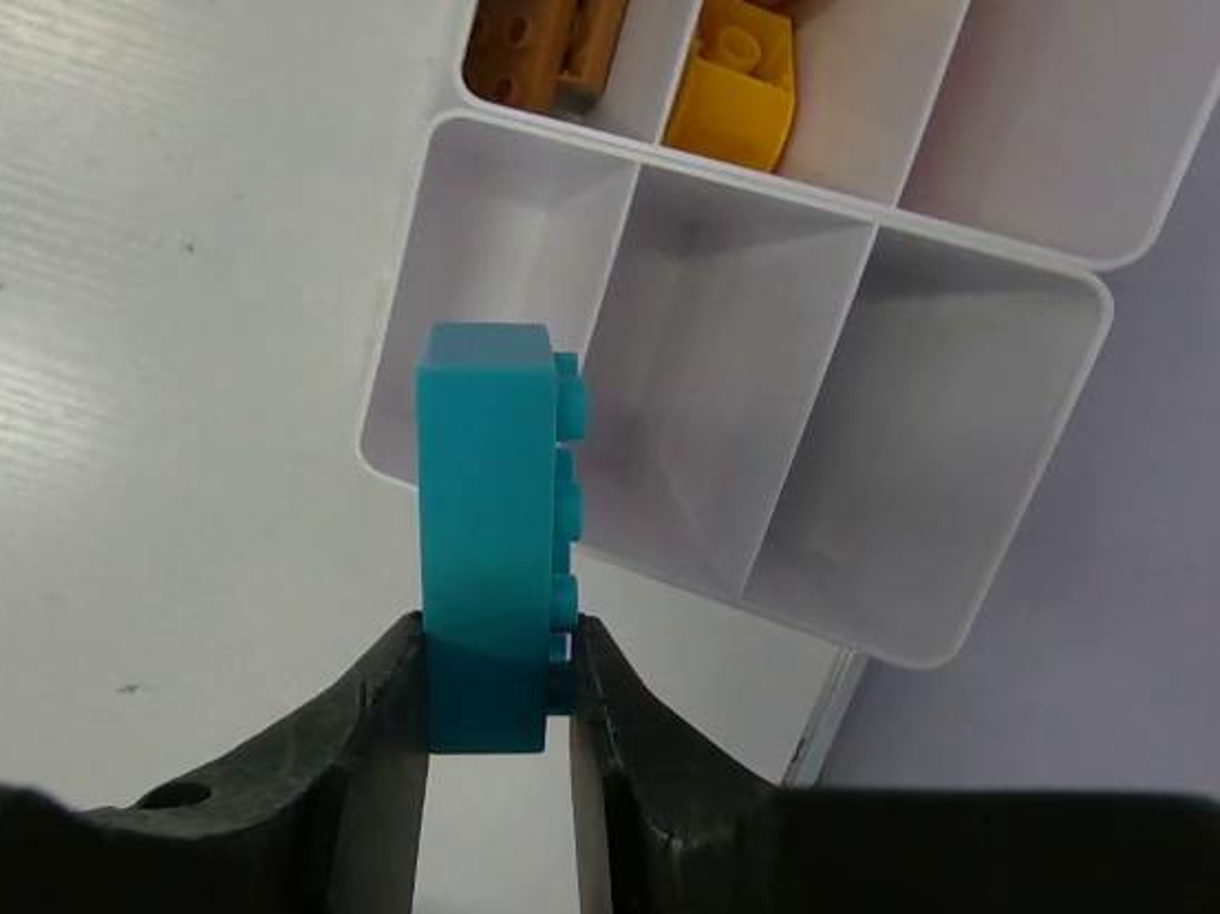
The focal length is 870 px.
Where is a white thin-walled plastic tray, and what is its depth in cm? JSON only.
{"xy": [956, 475], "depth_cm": 21.6}
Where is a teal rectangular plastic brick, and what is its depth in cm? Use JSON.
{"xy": [488, 519], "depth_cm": 12.2}
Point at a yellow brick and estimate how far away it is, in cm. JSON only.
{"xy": [735, 56], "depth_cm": 23.8}
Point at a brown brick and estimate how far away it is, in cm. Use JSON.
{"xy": [548, 45], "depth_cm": 24.1}
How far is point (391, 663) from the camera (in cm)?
11.7
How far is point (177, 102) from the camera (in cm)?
25.8
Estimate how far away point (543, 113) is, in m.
0.252
